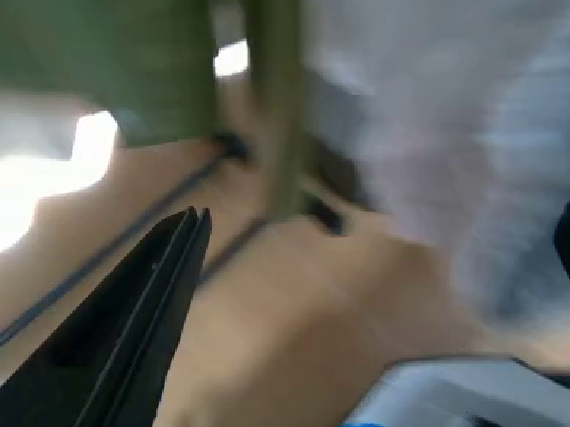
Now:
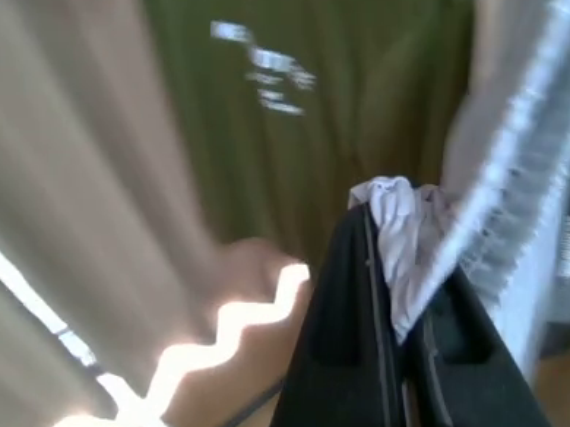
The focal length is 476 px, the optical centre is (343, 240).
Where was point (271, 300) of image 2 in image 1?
[66, 157]
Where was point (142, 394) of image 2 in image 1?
out of view
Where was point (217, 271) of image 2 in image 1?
out of view
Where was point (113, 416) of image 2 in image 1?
out of view
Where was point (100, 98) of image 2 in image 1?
out of view
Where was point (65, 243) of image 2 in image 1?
out of view
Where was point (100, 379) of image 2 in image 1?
out of view
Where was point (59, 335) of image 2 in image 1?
out of view
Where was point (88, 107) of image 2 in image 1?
out of view
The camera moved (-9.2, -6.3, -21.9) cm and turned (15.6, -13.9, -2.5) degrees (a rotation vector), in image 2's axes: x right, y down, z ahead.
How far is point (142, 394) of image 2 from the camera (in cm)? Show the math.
In image 1: out of view, so can't triangulate
Depth ≈ 105.0 cm
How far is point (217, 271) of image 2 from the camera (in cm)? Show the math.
In image 1: out of view, so can't triangulate
Depth ≈ 104.0 cm
